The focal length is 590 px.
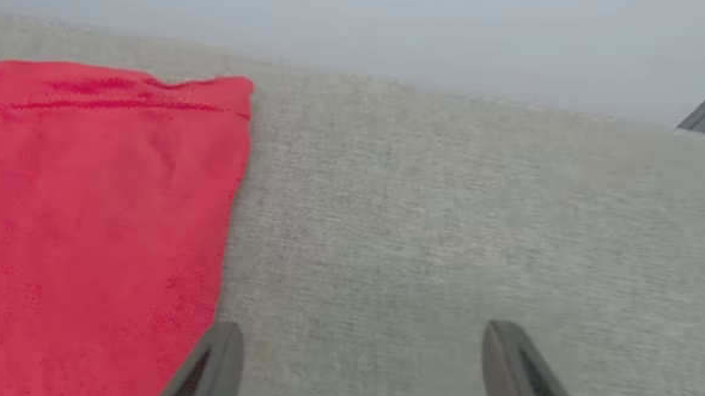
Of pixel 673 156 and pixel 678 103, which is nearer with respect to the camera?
pixel 673 156

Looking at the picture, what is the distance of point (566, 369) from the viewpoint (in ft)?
0.730

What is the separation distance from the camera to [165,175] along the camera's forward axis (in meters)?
0.244

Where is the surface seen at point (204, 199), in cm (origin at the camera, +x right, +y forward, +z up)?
(-5.9, 23.6, -0.1)

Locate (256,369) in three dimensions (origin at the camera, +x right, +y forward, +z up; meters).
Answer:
(-0.033, 0.202, -0.060)

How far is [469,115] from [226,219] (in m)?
0.120

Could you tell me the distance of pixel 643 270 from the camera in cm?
24.9

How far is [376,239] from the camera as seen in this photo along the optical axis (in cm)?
23.3

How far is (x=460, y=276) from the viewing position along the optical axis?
0.231 meters

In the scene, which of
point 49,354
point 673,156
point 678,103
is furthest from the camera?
point 678,103

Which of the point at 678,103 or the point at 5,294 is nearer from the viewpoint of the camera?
the point at 5,294

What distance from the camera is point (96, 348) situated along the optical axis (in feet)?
0.667

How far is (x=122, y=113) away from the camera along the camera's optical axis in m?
0.259

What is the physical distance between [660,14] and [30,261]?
364 mm

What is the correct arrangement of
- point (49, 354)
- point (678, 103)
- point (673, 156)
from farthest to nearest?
point (678, 103) > point (673, 156) > point (49, 354)

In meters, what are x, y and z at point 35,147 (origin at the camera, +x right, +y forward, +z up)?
(-0.132, 0.245, 0.021)

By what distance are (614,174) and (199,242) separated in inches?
7.26

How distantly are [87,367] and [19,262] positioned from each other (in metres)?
0.052

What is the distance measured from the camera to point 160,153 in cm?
24.9

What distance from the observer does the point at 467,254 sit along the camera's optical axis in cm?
23.7

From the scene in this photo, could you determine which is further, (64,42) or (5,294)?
(64,42)

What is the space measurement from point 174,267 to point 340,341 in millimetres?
69

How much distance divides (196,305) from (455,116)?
14.1 cm
